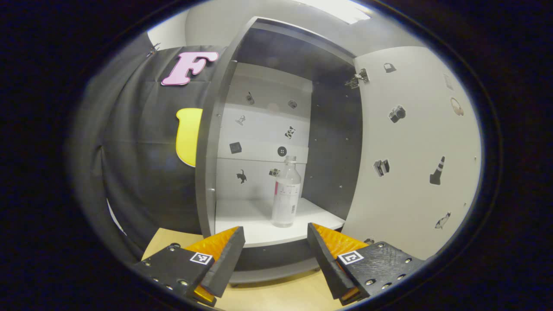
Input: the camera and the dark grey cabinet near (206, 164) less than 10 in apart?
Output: Yes
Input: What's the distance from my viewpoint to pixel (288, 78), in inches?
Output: 24.5 in
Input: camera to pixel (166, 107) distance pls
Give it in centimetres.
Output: 58.3 cm
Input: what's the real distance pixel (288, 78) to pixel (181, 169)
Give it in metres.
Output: 0.817 m
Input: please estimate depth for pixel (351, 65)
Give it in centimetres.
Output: 36.3 cm
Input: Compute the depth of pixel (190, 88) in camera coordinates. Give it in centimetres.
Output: 64.2 cm
